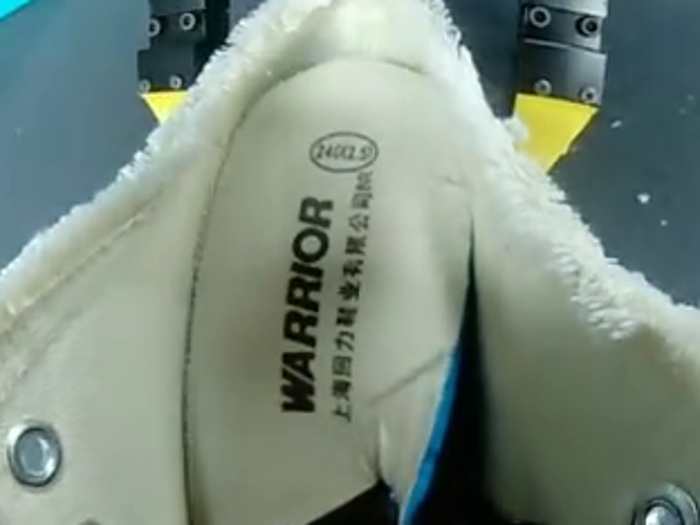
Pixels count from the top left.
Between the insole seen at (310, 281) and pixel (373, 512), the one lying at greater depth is the insole seen at (310, 281).
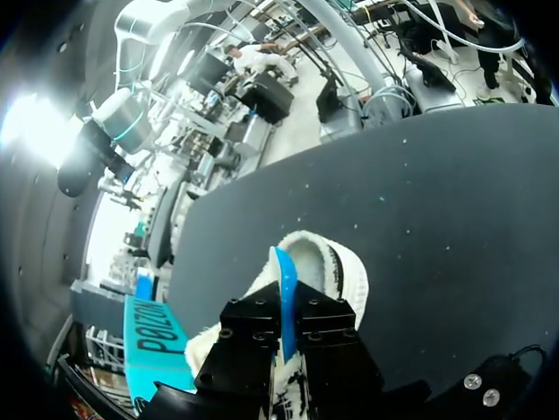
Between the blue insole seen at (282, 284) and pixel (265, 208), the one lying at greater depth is pixel (265, 208).
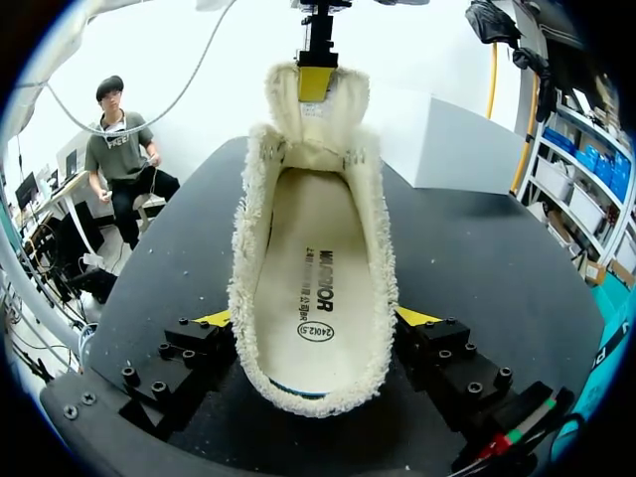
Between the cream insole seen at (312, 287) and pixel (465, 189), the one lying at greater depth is pixel (465, 189).
